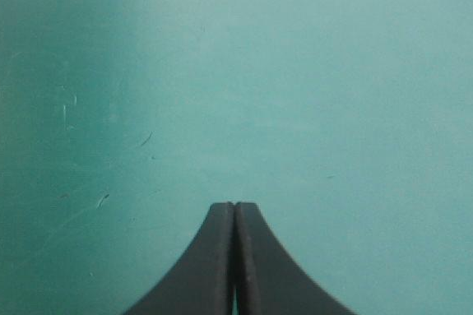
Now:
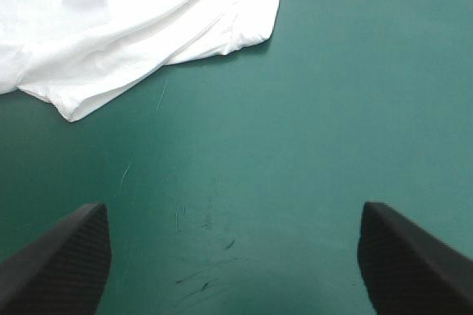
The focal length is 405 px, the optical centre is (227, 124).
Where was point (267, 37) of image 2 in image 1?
out of view
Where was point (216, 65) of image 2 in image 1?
out of view
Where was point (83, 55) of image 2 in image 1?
out of view
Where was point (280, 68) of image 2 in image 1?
out of view
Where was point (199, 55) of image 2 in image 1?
out of view
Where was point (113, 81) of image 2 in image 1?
out of view
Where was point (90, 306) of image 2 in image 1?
on the gripper
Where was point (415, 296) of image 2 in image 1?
on the gripper
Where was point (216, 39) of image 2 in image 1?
out of view
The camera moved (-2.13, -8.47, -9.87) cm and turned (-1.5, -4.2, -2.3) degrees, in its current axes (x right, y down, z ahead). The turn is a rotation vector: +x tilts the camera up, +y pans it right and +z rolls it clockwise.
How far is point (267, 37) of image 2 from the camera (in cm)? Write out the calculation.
Match in image 1: out of view, so can't triangulate
Depth ≈ 36.4 cm
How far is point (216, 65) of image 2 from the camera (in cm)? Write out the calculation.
Match in image 1: out of view, so can't triangulate
Depth ≈ 36.0 cm
